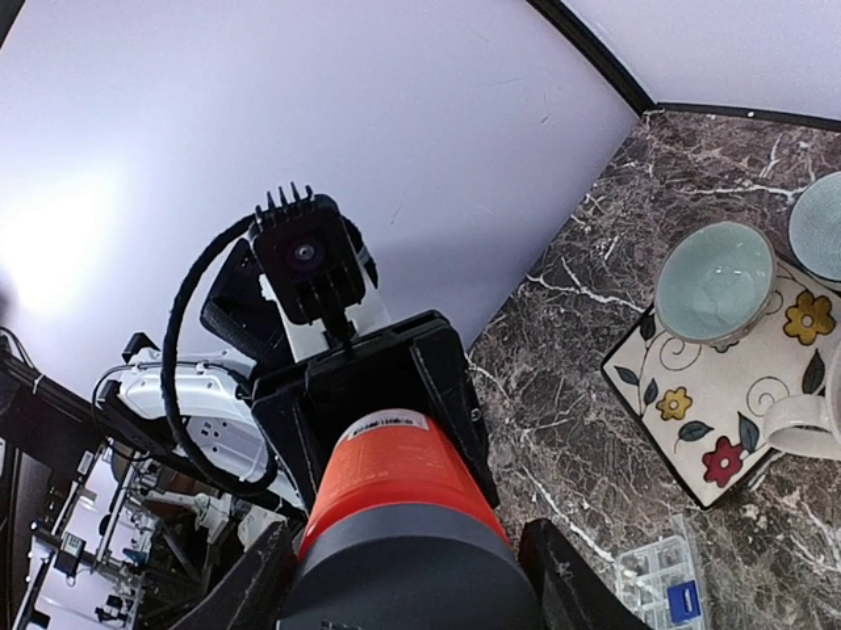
- Fingertip proximity: the teal bowl at pixel (714,292) or the mug at pixel (790,416)? Format: JSON
- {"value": "mug"}
- Along the gripper's pointing direction, would the floral tile lie beyond a 9 cm advance? Format: JSON
- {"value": true}
- For the next grasp on the floral tile, shift left or shift right? Format: JSON
- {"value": "right"}
